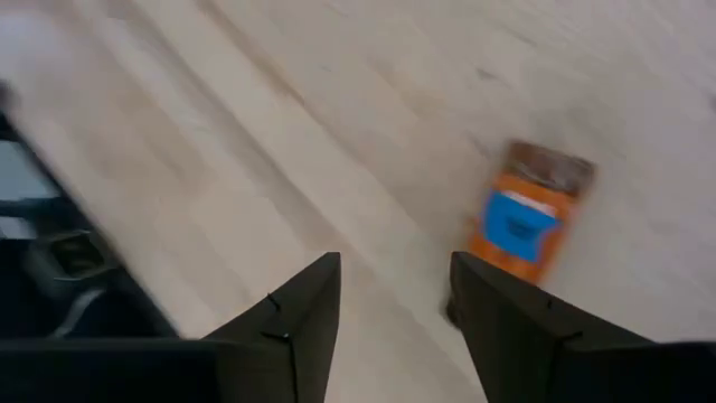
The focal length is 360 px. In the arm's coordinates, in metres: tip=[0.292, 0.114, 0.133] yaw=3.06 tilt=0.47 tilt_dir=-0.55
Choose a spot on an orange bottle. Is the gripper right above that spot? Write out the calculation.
Orange bottle: pixel (525, 218)
Going straight down, the gripper lands at: (463, 204)
Error right in the image ≈ 0.036 m
Error up in the image ≈ 0.001 m
Image right, in the arm's axes = (cos(yaw), sin(yaw)) = (cos(3.06), sin(3.06)) = (-0.997, 0.082)
Image up, in the arm's axes = (-sin(yaw), cos(yaw)) = (-0.082, -0.997)
Move = error right × image right + error up × image up = 0.036 × (-0.997, 0.082) + 0.001 × (-0.082, -0.997) = (-0.036, 0.002) m
New position = tip + move = (0.292, 0.114) + (-0.036, 0.002) = (0.256, 0.116) m
Length of the move = √((-0.036)² + 0.002²) = 0.036 m
Lined up (within 0.02 m)? 0.036 ≥ 0.02, so no
